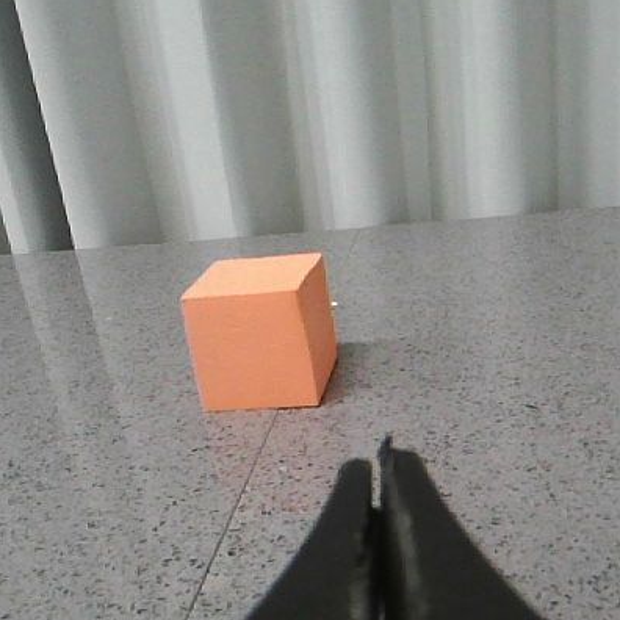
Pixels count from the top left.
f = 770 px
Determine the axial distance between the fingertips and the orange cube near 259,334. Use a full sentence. The axial distance from the jaws to the orange cube near 259,334 is 24.6 cm.
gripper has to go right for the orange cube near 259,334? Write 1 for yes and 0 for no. 0
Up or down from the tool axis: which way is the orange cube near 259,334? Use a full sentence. In the tool frame, the vertical direction toward the orange cube near 259,334 is down.
